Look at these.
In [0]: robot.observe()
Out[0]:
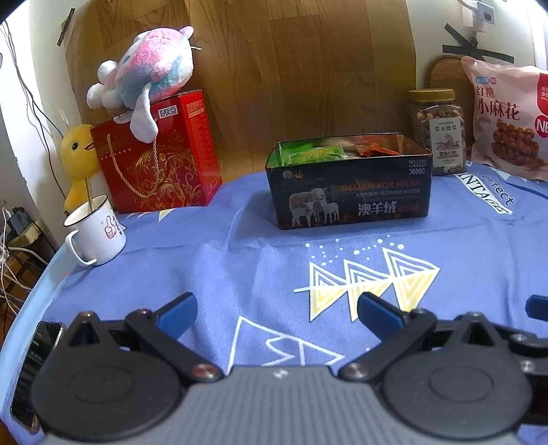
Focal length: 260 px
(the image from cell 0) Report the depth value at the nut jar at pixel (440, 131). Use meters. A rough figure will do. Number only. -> 0.33
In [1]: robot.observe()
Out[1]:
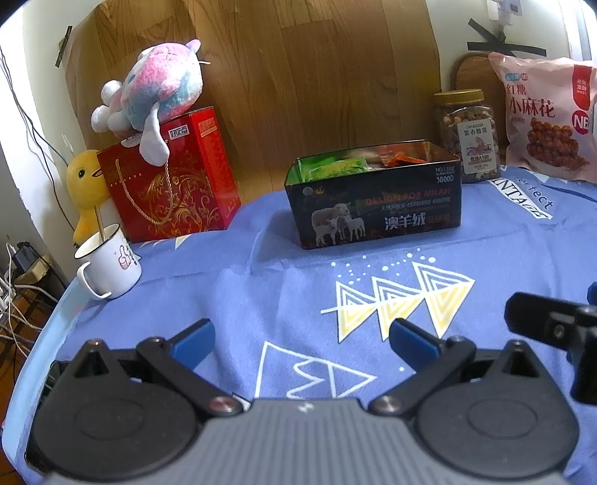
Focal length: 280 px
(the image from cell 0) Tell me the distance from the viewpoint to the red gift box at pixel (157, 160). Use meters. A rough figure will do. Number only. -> 0.37
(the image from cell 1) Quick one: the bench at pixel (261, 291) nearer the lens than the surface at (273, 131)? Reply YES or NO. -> YES
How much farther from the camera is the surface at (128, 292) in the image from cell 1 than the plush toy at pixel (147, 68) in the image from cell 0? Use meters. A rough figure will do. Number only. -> 0.06
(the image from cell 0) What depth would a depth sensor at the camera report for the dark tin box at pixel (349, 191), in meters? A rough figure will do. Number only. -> 0.28
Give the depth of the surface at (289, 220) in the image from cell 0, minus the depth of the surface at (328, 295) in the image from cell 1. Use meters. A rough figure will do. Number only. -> 0.05
